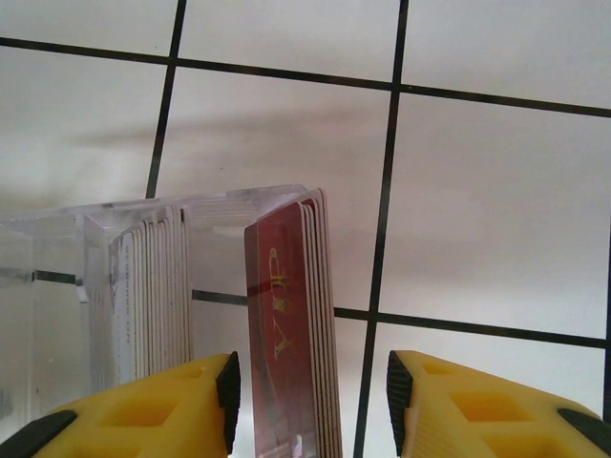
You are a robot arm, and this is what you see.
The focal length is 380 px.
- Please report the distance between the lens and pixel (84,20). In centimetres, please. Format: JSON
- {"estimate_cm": 16.8}
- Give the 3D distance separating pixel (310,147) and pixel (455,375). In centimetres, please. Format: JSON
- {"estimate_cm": 11.3}
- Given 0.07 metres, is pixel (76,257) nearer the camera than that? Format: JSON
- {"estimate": false}
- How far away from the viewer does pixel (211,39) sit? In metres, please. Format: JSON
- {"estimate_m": 0.167}
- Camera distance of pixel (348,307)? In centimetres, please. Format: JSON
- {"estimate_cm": 15.7}
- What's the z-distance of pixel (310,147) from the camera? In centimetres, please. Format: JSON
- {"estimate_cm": 16.3}
